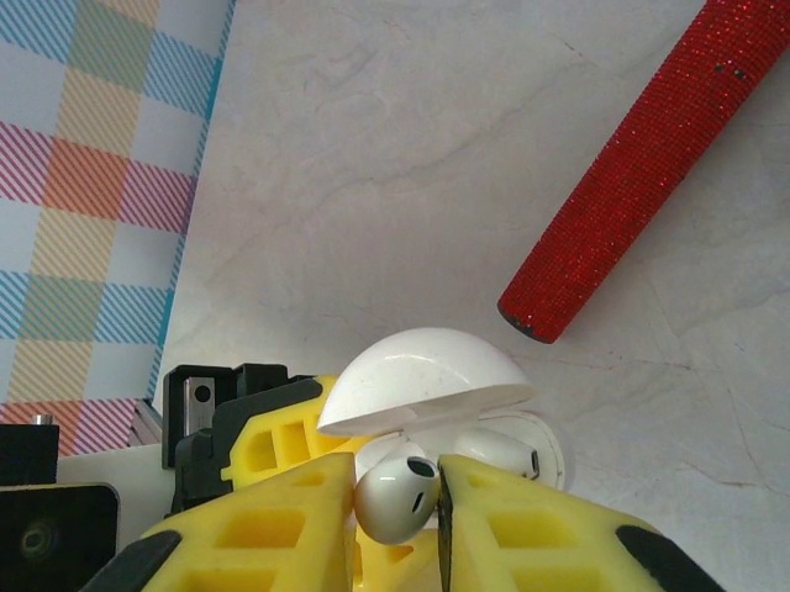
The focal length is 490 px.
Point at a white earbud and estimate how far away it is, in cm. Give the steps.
Position in the image: (396, 496)
Edges: (396, 458), (396, 543)
Size in the image = 543 − 458 = 85 px
Real size ≈ 1.4 cm
Distance = focal length × real size / size in the image = 490 × 1.4 / 85 = 8.1 cm
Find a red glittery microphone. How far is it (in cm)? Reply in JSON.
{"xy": [733, 42], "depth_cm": 20.0}
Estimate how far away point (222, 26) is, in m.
0.696
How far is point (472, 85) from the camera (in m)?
0.346
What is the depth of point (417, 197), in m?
0.372
